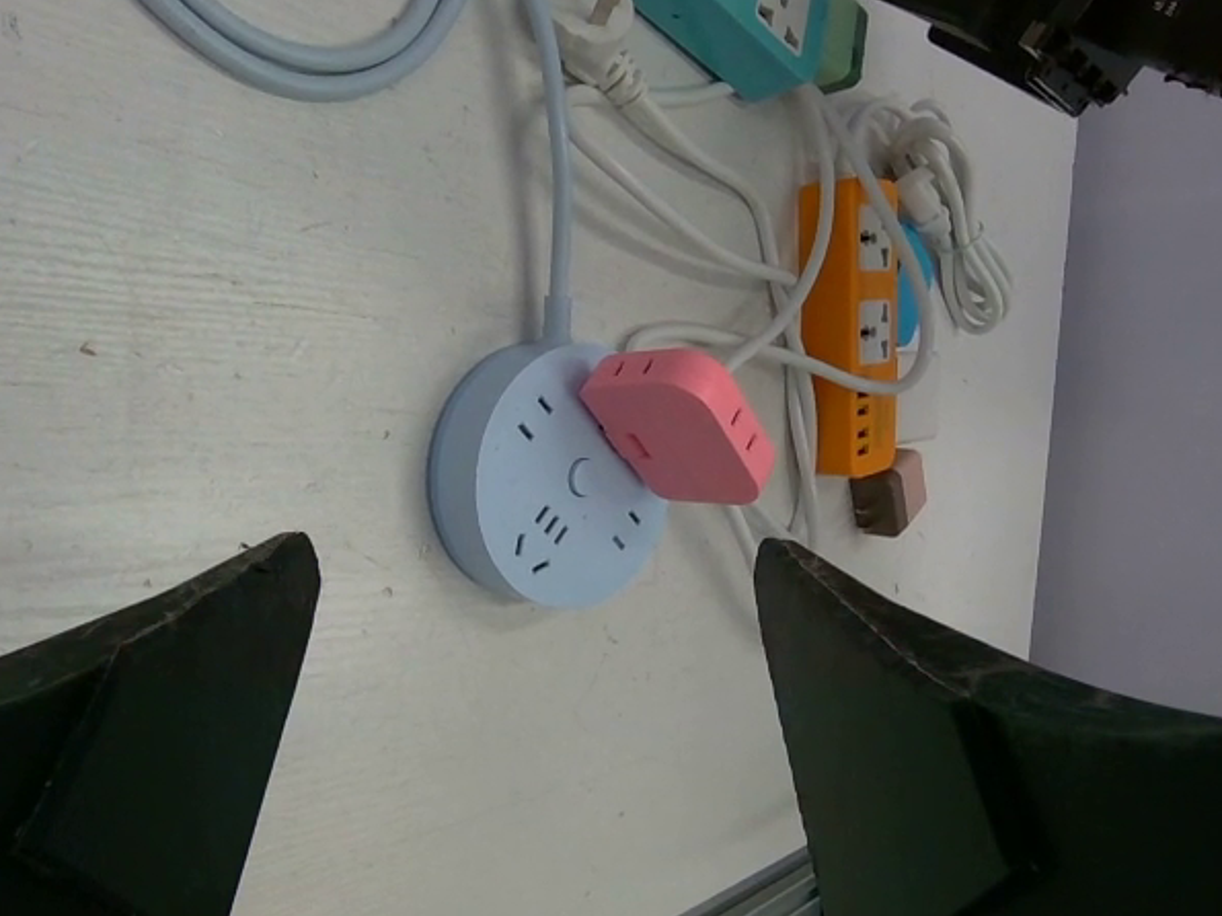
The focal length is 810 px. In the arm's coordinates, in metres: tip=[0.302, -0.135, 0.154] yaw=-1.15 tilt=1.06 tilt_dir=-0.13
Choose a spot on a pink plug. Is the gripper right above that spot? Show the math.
Pink plug: at (670, 407)
Spot straight below the gripper: (244, 502)
Offset right in the image ≈ 0.113 m
Offset up in the image ≈ 0.030 m
Image right, in the arm's axes = (cos(yaw), sin(yaw)) = (cos(-1.15), sin(-1.15)) = (0.408, -0.913)
Image up, in the arm's axes = (-sin(yaw), cos(yaw)) = (0.913, 0.408)
Move = offset right × image right + offset up × image up = 0.113 × (0.408, -0.913) + 0.030 × (0.913, 0.408) = (0.073, -0.091) m
Target = tip + move = (0.302, -0.135) + (0.073, -0.091) = (0.375, -0.226) m
Length of the move = √(0.073² + (-0.091)²) = 0.117 m
Lined up (within 0.02 m)? 0.117 ≥ 0.02, so no
